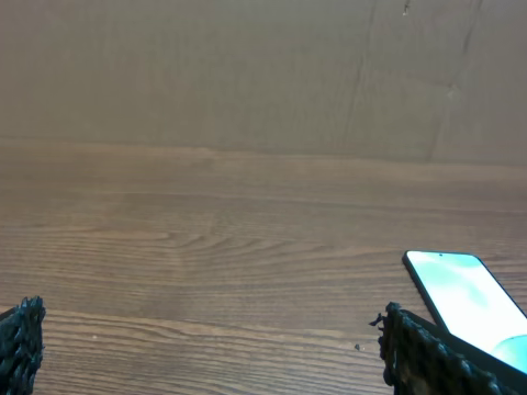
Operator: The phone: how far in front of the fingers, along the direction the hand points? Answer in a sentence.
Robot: Measured along the approach axis, the fingertips are short of the phone by 164 millimeters.
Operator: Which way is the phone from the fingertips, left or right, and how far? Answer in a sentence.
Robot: The left-right offset of the phone with respect to the end effector is 223 millimeters to the right.
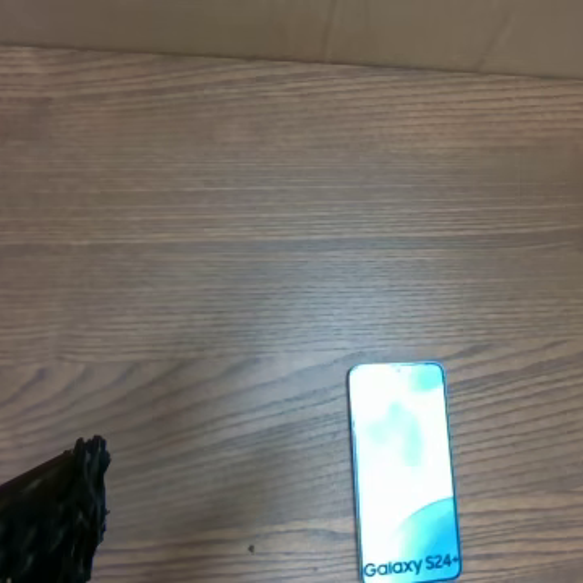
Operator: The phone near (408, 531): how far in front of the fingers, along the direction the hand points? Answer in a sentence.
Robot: Measured along the approach axis, the fingertips are short of the phone near (408, 531) by 193 millimeters.
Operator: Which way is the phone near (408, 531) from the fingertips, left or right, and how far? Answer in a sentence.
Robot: The left-right offset of the phone near (408, 531) with respect to the end effector is 35 millimeters to the right.
